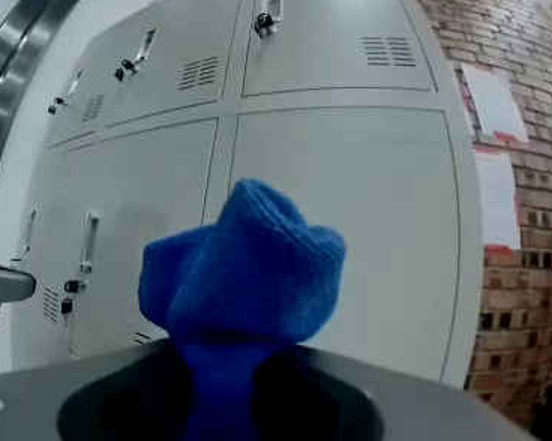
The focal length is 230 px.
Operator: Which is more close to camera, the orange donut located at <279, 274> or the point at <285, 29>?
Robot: I'd need a view that shows the orange donut, and this one doesn't.
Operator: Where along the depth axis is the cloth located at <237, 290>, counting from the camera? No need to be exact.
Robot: 7 cm or so.
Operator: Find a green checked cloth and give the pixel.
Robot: The camera can't see the green checked cloth from here.
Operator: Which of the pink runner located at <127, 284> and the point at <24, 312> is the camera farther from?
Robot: There isn't a pink runner in this view.
